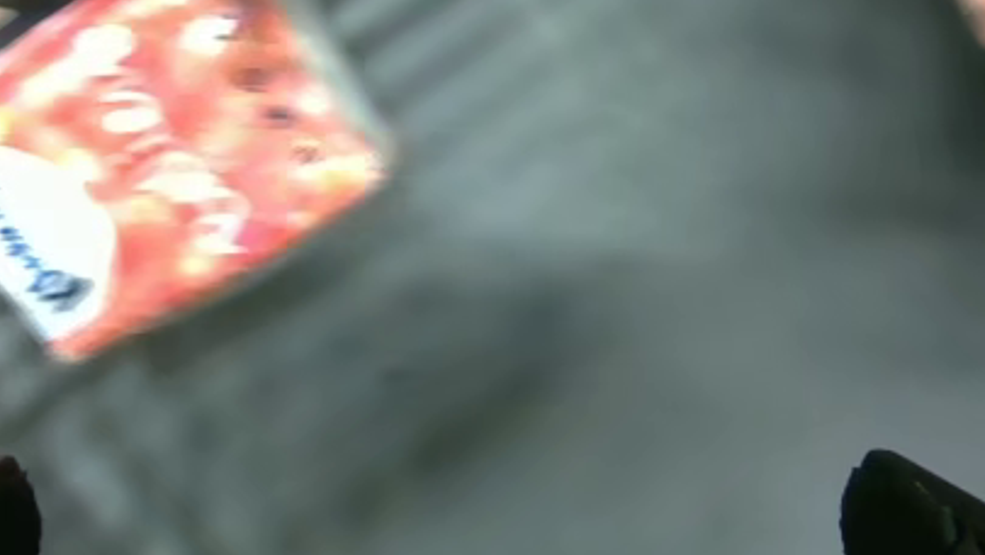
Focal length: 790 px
Compute the distance from the fingertips to the red packet near 137,154. Roughly is fine. Tell me briefly.

Around 8 cm, I'd say.

